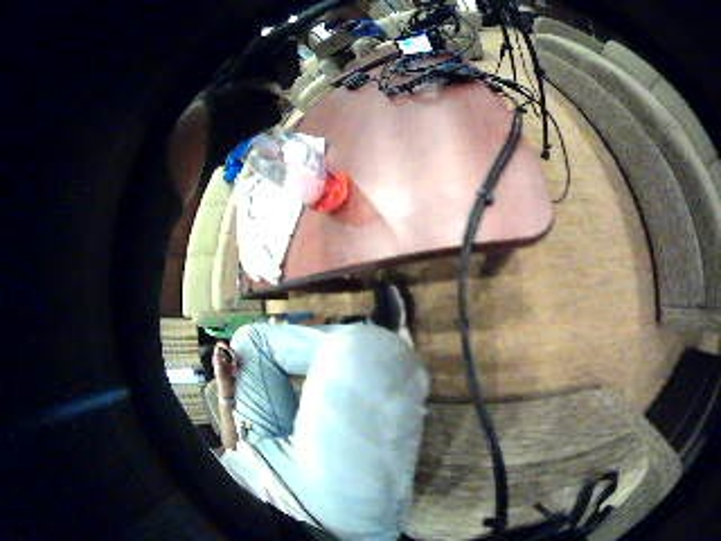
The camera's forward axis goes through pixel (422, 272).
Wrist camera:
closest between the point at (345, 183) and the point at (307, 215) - the point at (345, 183)
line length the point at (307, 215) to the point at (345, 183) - 10.1 cm
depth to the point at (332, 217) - 23.5 cm
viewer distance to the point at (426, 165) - 19.3 cm
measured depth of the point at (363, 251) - 20.4 cm
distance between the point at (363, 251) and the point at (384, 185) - 8.5 cm
